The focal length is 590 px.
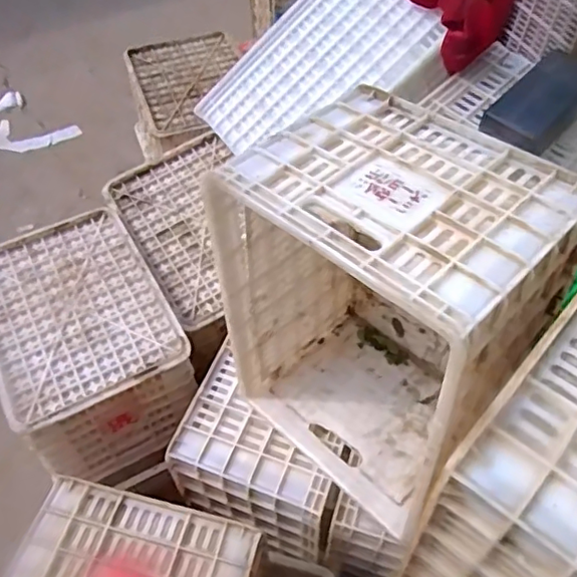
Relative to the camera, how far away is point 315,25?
3.850ft

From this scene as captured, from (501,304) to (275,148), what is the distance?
33.4 centimetres

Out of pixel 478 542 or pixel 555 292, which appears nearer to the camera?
pixel 478 542

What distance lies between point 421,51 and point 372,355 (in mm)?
580

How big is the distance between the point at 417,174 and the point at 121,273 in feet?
2.385

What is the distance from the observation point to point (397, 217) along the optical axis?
24.95 inches

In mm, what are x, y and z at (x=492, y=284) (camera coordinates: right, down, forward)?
(195, -4, 567)

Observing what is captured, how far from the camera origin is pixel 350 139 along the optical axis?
0.734 meters

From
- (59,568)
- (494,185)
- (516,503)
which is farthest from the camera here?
(59,568)

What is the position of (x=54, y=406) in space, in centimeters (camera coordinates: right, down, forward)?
(-40.8, 20.6, 102.7)

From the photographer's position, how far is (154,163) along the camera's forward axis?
55.05 inches

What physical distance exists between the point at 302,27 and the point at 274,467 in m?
0.853

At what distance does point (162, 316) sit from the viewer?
1141 mm

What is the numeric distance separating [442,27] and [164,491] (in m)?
1.069

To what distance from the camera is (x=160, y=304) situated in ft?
3.806

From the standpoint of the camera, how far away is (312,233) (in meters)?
0.611

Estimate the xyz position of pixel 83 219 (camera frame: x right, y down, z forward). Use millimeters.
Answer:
(-453, -153, 1295)

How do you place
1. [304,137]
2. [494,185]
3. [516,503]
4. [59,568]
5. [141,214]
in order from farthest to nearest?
[141,214], [59,568], [304,137], [494,185], [516,503]

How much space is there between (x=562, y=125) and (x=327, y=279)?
47.2 cm

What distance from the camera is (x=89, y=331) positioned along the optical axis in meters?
1.115

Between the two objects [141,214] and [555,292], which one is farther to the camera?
[141,214]

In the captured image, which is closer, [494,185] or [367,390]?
[494,185]

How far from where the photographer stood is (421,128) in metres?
0.746
